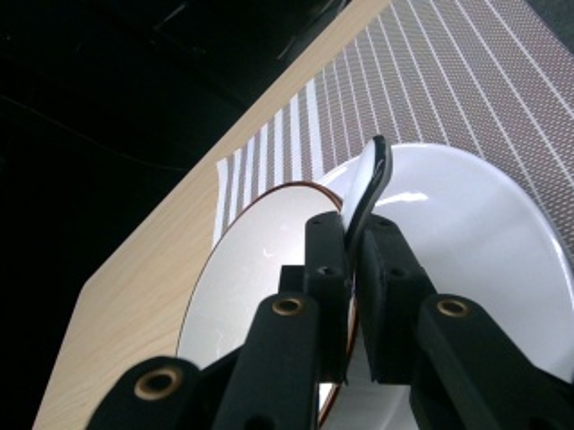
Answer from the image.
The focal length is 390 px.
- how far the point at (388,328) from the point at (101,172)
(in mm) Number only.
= 1651
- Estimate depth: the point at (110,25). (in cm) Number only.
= 140.2
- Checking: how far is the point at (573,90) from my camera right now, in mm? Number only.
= 155
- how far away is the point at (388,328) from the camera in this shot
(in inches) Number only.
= 2.8
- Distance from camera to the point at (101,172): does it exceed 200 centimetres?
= No
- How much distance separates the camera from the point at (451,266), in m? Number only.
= 0.163
